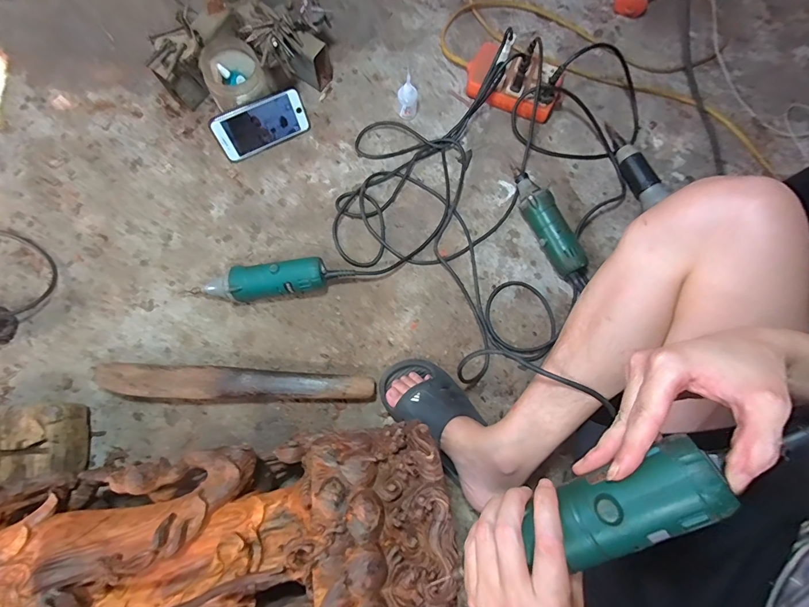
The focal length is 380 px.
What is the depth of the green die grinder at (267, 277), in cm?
59.8
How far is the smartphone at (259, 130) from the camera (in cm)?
66.9
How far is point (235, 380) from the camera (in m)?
0.545
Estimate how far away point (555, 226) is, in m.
0.635
